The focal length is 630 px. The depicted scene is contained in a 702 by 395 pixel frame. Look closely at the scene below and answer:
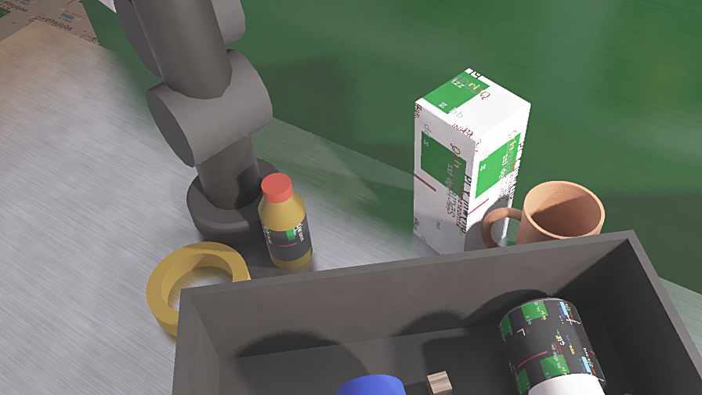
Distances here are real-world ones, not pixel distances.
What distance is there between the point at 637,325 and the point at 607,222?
256mm

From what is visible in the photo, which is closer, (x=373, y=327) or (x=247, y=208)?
(x=373, y=327)

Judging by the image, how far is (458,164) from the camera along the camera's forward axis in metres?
0.575

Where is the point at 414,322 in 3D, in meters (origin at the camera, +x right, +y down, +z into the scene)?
(0.062, 0.122, 0.612)

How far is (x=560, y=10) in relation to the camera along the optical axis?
631mm

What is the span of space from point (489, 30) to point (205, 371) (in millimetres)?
463

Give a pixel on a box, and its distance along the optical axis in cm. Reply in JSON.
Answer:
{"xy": [465, 161], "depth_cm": 56.3}

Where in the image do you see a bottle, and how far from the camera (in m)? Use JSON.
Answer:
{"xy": [284, 222], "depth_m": 0.638}

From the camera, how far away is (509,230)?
71.3 cm

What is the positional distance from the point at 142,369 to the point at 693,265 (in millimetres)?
638

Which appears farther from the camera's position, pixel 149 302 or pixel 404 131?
pixel 404 131

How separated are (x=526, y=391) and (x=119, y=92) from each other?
2.338 feet

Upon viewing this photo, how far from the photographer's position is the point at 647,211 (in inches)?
29.01

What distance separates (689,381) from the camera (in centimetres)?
47.6

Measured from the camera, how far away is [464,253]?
548 mm

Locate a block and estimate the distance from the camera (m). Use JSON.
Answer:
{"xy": [439, 384], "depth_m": 0.573}

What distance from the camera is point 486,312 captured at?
24.14 inches

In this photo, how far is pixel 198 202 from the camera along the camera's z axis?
28.55 inches

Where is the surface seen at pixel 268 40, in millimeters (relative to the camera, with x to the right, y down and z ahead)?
(-122, -232, 926)

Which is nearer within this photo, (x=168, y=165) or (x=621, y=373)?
(x=621, y=373)
